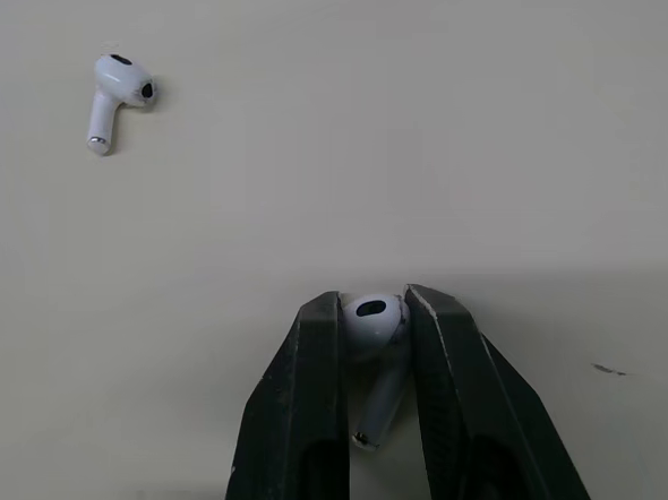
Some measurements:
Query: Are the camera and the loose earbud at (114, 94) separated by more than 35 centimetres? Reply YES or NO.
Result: NO.
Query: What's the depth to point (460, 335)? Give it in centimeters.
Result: Approx. 7.3 centimetres.
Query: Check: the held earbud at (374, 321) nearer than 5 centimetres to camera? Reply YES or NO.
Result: NO.
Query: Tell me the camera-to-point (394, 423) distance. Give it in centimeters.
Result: Approx. 9.2 centimetres.
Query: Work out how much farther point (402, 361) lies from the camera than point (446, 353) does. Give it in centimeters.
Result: Approx. 2.1 centimetres.
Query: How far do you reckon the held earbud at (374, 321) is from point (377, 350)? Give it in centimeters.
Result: Approx. 0.6 centimetres.
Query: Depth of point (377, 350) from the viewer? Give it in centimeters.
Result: Approx. 8.9 centimetres.
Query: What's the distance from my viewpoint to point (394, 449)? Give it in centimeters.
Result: Approx. 9.3 centimetres.
